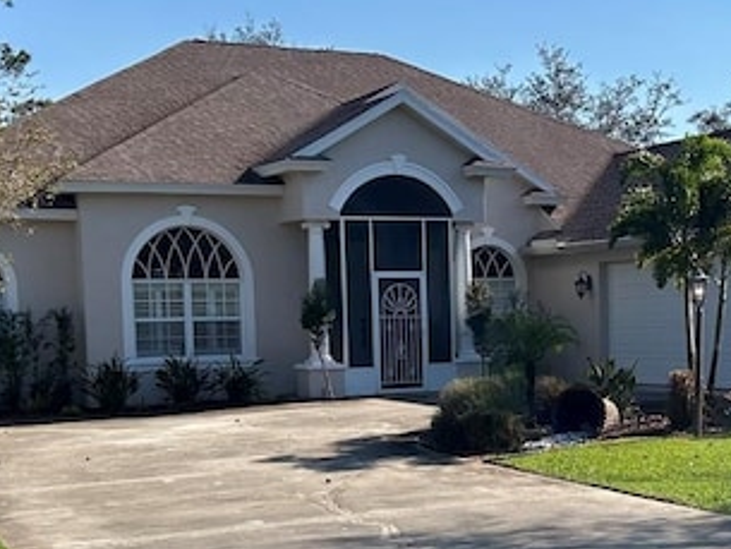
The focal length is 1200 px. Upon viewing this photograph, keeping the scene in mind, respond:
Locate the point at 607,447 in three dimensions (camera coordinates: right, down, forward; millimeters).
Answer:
(2783, 1986, 13743)

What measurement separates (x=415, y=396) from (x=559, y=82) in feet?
103

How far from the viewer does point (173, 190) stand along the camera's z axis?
67.0ft

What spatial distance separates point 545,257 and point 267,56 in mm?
8277

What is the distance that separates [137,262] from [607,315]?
27.9ft

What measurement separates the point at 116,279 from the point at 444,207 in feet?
19.1

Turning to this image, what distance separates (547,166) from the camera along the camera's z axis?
84.1 ft

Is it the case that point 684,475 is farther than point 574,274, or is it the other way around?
point 574,274

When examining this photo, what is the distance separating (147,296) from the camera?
20.8 metres

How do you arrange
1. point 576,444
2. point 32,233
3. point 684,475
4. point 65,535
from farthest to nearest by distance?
point 32,233
point 576,444
point 684,475
point 65,535

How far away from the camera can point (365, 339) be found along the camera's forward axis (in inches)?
840

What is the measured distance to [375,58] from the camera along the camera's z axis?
2914 centimetres

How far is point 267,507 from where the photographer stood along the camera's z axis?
35.1 feet

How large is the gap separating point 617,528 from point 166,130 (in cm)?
1443

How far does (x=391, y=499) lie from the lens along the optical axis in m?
10.9

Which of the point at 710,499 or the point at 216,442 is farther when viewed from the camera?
the point at 216,442

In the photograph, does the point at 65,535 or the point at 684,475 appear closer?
the point at 65,535

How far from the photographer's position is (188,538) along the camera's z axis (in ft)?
31.0

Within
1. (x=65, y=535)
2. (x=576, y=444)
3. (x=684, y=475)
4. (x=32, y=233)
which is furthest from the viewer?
(x=32, y=233)

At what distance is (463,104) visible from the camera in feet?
89.8

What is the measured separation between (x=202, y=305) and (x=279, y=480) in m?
9.41

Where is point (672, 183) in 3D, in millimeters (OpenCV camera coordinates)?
(3929, -1163, 15122)

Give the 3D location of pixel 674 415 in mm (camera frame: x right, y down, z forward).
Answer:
(3992, 1832, 15354)
